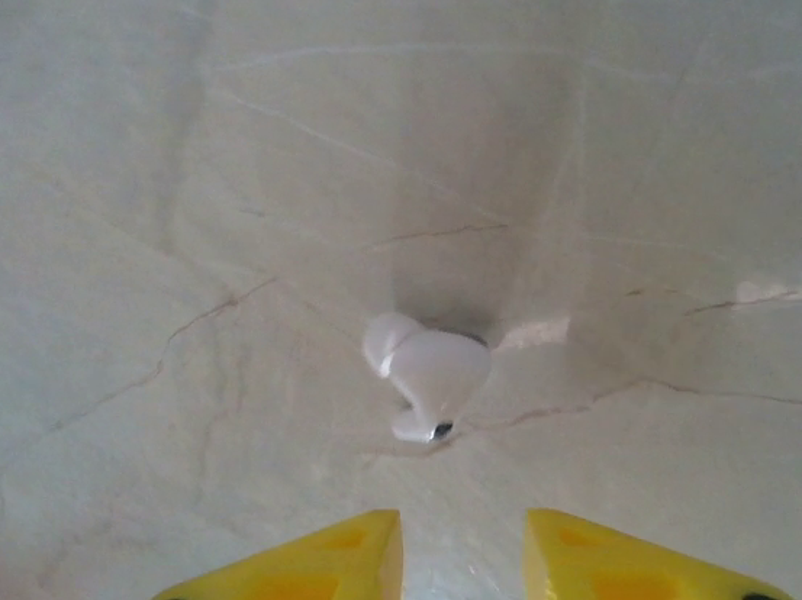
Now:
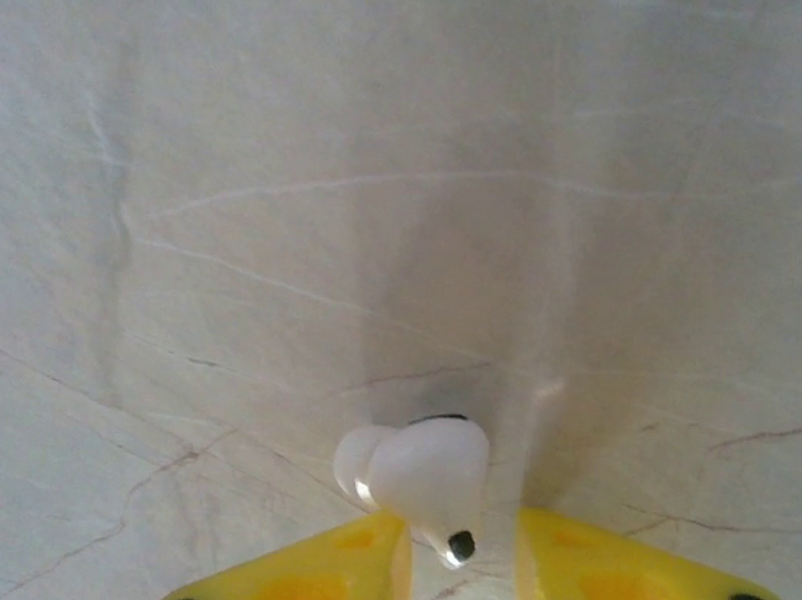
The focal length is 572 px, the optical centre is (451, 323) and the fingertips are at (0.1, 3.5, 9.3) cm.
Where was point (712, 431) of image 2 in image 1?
[688, 298]
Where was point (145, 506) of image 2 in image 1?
[183, 351]
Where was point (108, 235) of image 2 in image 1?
[181, 84]
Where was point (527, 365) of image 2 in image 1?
[537, 229]
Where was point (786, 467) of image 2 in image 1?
[745, 335]
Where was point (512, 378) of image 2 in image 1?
[524, 241]
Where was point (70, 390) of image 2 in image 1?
[127, 234]
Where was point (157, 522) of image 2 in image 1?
[191, 367]
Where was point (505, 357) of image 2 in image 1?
[520, 220]
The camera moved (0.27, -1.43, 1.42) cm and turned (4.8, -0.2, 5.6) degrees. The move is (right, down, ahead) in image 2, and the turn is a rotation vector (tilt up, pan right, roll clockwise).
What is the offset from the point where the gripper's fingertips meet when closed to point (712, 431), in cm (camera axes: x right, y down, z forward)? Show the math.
In image 1: (688, 298)
Lens distortion: small
Corrected for the turn = (688, 298) rotated by (-4.8, 0.2, -5.6) degrees = (689, 323)
Disparity in y = 323 − 431 = -108 px
Pixels from centre = 323 − 323 = 0 px
Depth = (focal length × move down − pixels from centre × move ahead) / disparity = (572 × (-1.43) − 0 × 1.42) / (-108) = (-817.96 − 0) / (-108) = -817.96 / (-108) = 7.6 cm
Right of the camera = (x − centre x) × depth / focal length = (712 − 451) × 7.6 / 572 = 3.5 cm
Down from the camera = (y − centre y) × depth / focal length = (431 − 323) × 7.6 / 572 = 1.4 cm
Offset = (right, down, depth) − fingertips = (3.5, 1.4, 7.6) − (0.1, 3.5, 9.3) = (3.4, -2.1, -1.7) cm
Between the fingers? no
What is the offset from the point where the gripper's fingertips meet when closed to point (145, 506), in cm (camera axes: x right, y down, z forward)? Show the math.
In image 1: (183, 351)
Lens distortion: small
Corrected for the turn = (183, 351) rotated by (-4.8, 0.2, -5.6) degrees = (189, 425)
Disparity in y = 425 − 506 = -81 px
Pixels from centre = 425 − 323 = 102 px
Depth = (focal length × move down − pixels from centre × move ahead) / disparity = (572 × (-1.43) − 102 × 1.42) / (-81) = (-817.96 − 144.84) / (-81) = -962.8 / (-81) = 11.9 cm
Right of the camera = (x − centre x) × depth / focal length = (145 − 451) × 11.9 / 572 = -6.4 cm
Down from the camera = (y − centre y) × depth / focal length = (506 − 323) × 11.9 / 572 = 3.8 cm
Offset = (right, down, depth) − fingertips = (-6.4, 3.8, 11.9) − (0.1, 3.5, 9.3) = (-6.5, 0.3, 2.6) cm
Between the fingers? no
